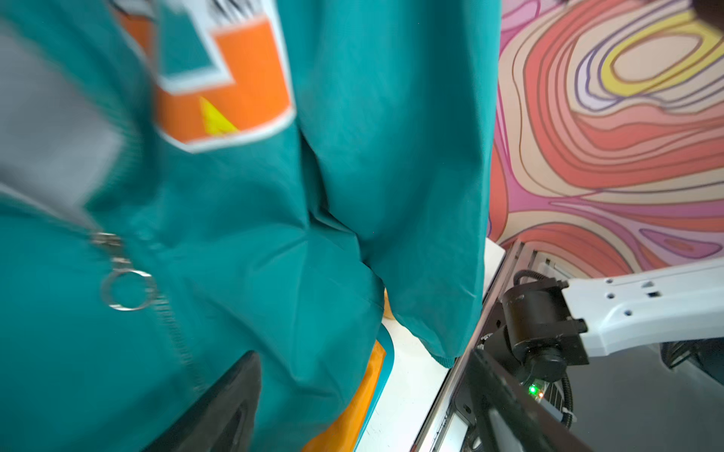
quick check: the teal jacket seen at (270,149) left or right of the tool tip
Left
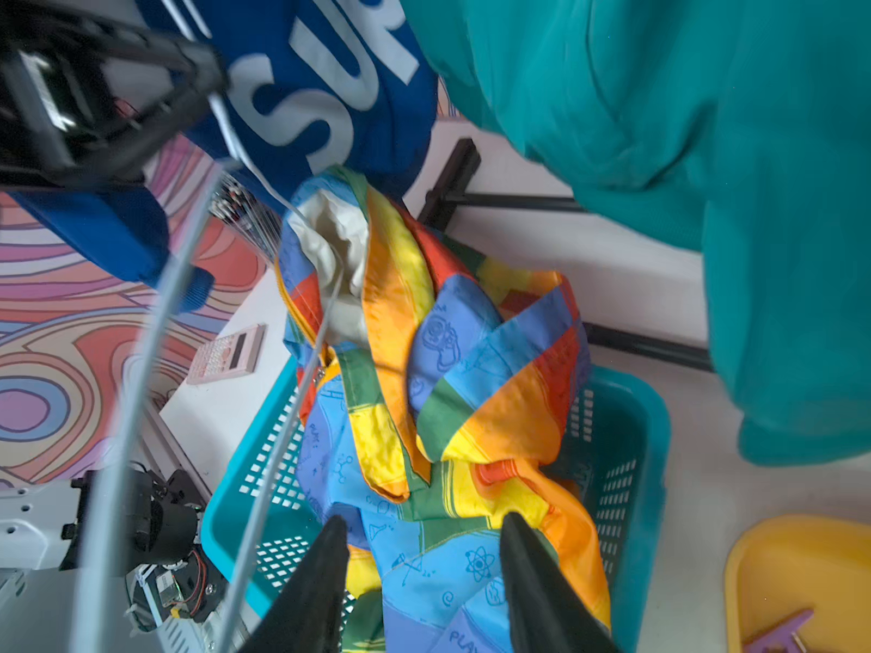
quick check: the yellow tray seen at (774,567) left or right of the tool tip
Right
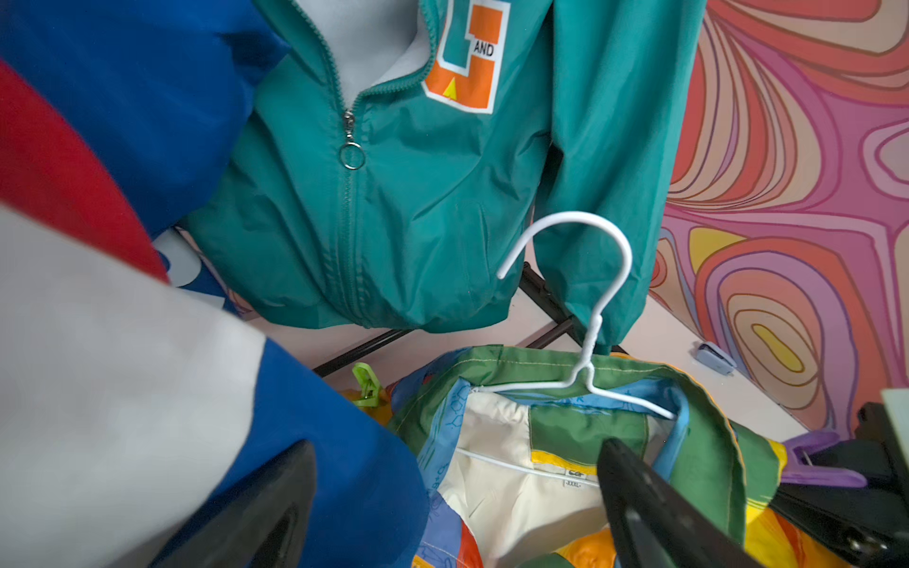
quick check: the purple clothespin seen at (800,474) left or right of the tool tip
Right
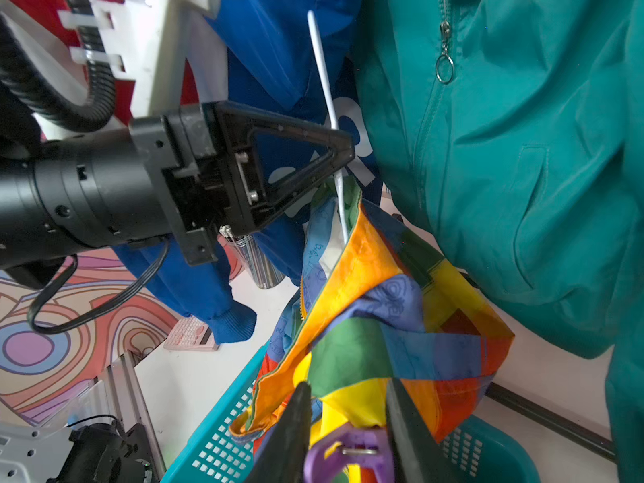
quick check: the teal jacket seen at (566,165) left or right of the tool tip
Right
